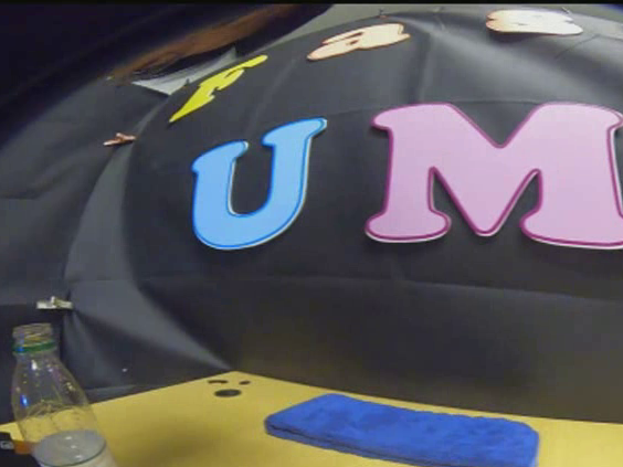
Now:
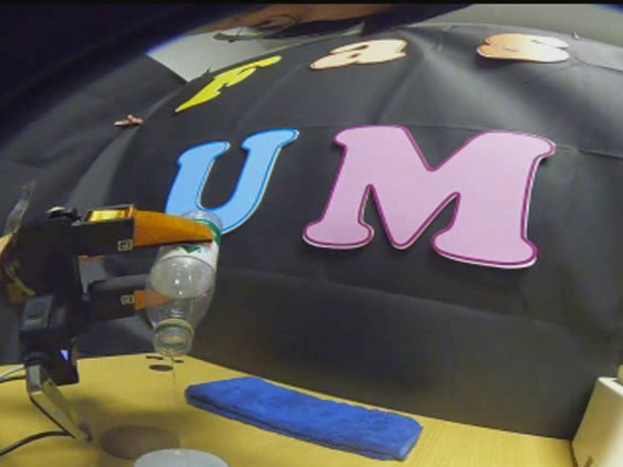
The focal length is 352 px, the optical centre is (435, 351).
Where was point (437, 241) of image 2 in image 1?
[527, 224]
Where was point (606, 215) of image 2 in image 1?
out of view
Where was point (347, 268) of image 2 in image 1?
[425, 264]
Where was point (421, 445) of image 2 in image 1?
[543, 455]
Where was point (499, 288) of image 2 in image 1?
[602, 272]
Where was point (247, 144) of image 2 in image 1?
[269, 140]
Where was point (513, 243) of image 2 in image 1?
[612, 221]
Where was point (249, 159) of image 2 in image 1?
[276, 155]
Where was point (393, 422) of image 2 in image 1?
[507, 431]
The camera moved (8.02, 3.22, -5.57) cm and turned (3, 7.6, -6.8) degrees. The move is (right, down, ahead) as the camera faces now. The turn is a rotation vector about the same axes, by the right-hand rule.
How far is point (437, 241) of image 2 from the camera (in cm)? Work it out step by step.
Same point in image 1: (527, 224)
Lens distortion: too large to triangulate
Depth by eye: about 50.7 cm
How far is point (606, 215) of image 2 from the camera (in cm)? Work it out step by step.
Same point in image 1: out of view, so can't triangulate
Depth by eye: about 45.1 cm
